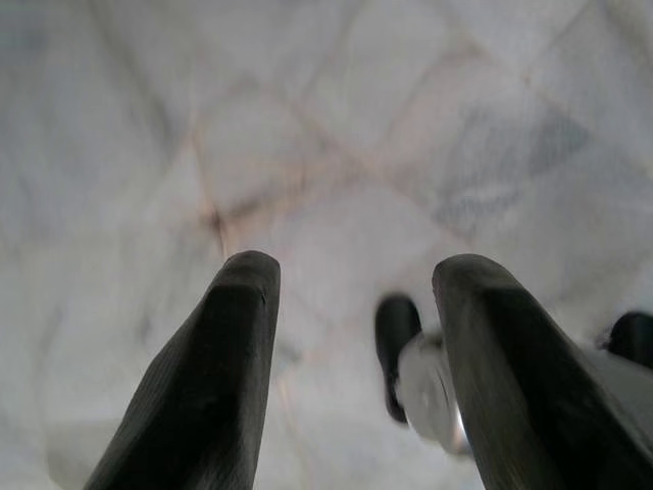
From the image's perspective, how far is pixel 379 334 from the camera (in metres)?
0.622

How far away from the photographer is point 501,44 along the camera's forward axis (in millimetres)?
631

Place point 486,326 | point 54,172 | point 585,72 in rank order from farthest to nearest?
point 54,172 → point 585,72 → point 486,326

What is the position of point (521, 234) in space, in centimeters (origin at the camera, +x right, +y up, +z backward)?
(28.7, 1.7, -62.5)

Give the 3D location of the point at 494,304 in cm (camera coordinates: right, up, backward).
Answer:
(2.8, -1.0, -7.2)

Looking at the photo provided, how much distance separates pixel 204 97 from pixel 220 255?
261 millimetres

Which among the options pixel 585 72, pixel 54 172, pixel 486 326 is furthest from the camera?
pixel 54 172

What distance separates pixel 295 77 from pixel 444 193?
0.973 feet

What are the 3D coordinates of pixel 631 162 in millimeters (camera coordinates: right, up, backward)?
(445, 123, -614)

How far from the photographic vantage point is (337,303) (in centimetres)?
64.4

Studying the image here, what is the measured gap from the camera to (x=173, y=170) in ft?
2.224

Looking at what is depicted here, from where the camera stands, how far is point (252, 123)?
660mm

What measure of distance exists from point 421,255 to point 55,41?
85.6 centimetres

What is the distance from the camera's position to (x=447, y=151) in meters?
0.635

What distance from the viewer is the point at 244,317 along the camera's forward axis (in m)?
0.068

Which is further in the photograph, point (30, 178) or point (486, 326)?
point (30, 178)

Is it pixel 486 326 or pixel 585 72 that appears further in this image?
pixel 585 72

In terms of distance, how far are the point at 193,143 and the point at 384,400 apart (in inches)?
19.92

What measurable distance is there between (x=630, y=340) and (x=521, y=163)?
0.963ft

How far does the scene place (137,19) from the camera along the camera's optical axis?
30.59 inches

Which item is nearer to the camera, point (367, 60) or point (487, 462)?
point (487, 462)

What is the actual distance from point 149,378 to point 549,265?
662 millimetres

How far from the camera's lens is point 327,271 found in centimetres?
64.6
